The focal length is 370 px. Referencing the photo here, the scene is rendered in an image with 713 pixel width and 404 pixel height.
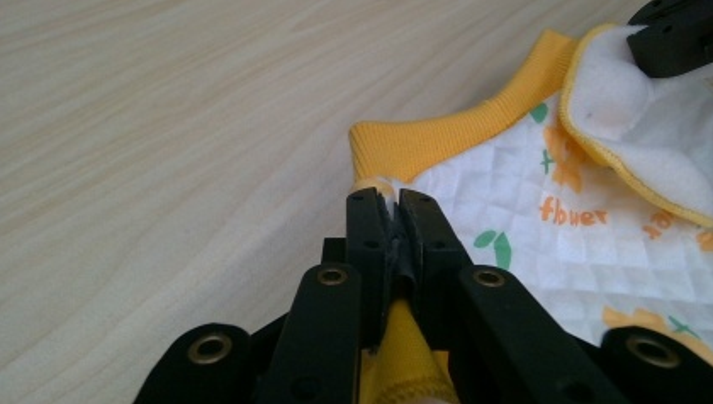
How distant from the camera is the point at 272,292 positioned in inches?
5.80

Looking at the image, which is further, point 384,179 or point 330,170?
point 330,170

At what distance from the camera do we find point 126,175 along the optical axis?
0.163m

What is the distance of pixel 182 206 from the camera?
0.522 ft

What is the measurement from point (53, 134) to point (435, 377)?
0.637 ft

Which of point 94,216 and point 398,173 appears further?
point 94,216

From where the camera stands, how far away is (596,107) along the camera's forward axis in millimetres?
128

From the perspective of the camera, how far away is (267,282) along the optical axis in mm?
149

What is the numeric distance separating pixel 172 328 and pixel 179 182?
0.063 metres

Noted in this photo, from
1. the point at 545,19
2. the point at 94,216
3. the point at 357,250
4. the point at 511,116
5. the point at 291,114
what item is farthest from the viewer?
the point at 545,19

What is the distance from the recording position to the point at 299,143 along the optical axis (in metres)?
0.177

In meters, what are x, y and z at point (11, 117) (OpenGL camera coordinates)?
(-0.160, 0.039, -0.169)

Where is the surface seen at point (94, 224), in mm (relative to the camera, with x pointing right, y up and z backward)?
(-109, -10, -152)

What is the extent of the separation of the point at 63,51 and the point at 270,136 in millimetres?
118

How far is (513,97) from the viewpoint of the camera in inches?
5.21

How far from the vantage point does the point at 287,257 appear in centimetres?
15.4

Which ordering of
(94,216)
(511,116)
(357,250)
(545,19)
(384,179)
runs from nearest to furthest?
(357,250) < (384,179) < (511,116) < (94,216) < (545,19)

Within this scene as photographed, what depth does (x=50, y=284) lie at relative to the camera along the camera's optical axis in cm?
14.1

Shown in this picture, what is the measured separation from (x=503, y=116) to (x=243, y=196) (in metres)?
0.111

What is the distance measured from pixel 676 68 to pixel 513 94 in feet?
0.220

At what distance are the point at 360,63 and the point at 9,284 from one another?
18.3 cm

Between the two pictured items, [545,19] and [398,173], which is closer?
[398,173]

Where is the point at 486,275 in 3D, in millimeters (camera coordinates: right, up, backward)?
(25, -14, -71)
